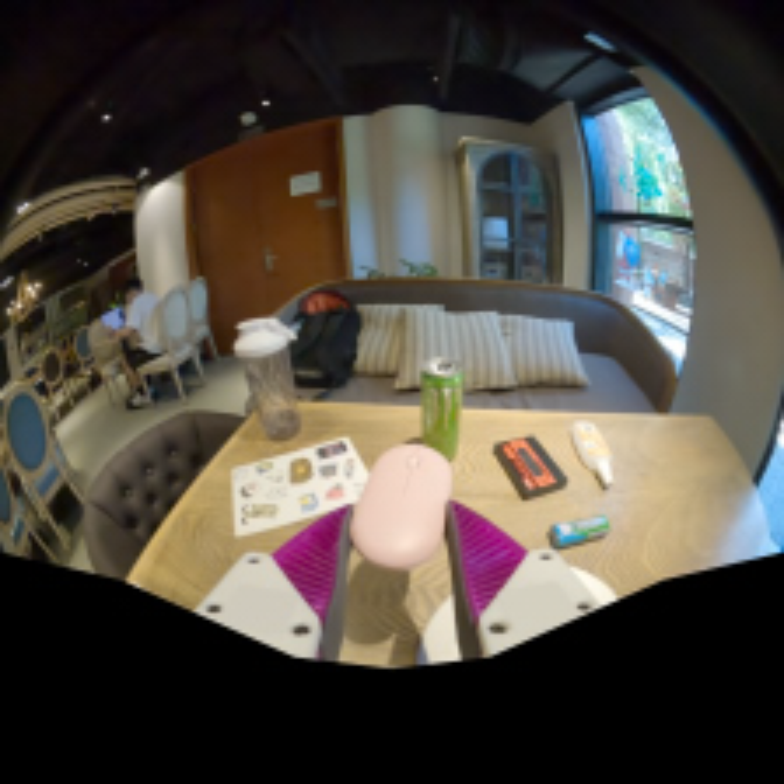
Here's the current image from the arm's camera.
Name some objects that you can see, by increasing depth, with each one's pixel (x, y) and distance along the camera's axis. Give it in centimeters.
1. blue green battery: [568, 533]; 28.7 cm
2. green soda can: [442, 379]; 39.1 cm
3. sticker sheet: [295, 488]; 42.1 cm
4. black and red cassette: [523, 460]; 42.2 cm
5. clear plastic bottle: [264, 351]; 43.7 cm
6. striped pillow: [544, 351]; 110.9 cm
7. striped pillow: [474, 341]; 118.5 cm
8. black backpack: [323, 351]; 122.6 cm
9. striped pillow: [379, 344]; 130.1 cm
10. blue white chair: [173, 313]; 201.1 cm
11. blue white chair: [197, 292]; 255.3 cm

